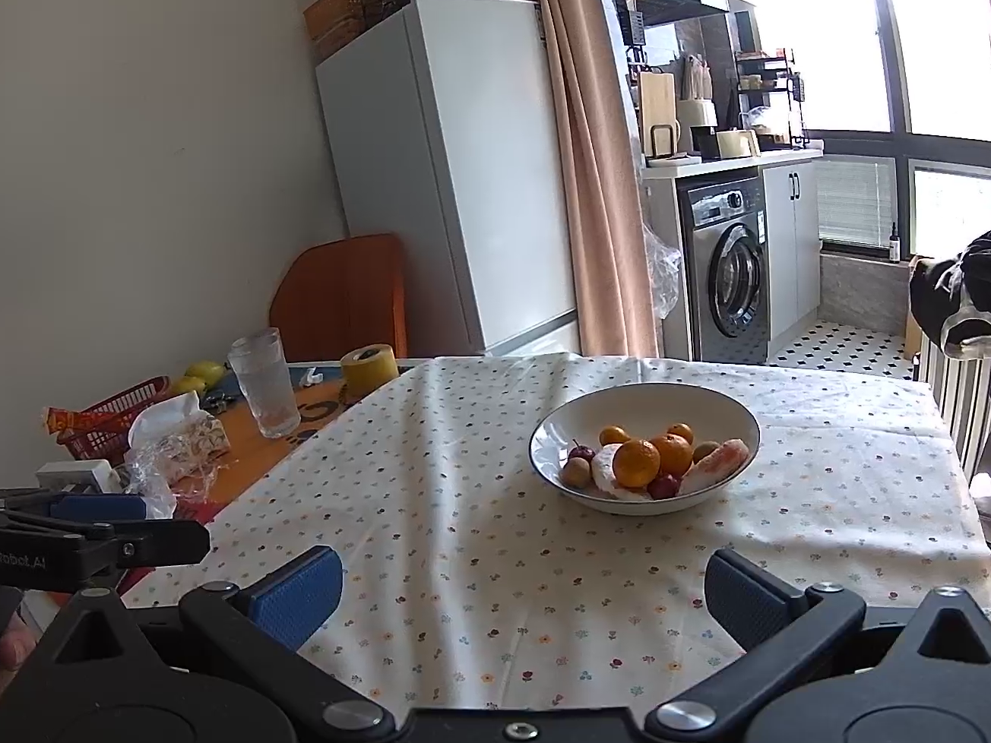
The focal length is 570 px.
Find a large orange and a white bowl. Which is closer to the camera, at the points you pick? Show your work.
Large orange: pixel (635, 463), depth ≈ 44.2 cm
White bowl: pixel (645, 401), depth ≈ 57.0 cm
Comparison: 44.2 < 57.0
Closer to the camera: large orange
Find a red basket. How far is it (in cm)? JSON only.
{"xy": [118, 414], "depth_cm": 73.3}
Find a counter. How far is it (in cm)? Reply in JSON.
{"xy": [504, 599], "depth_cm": 39.5}
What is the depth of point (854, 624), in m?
0.073
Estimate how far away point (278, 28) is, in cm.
124.5
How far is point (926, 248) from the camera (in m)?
2.201
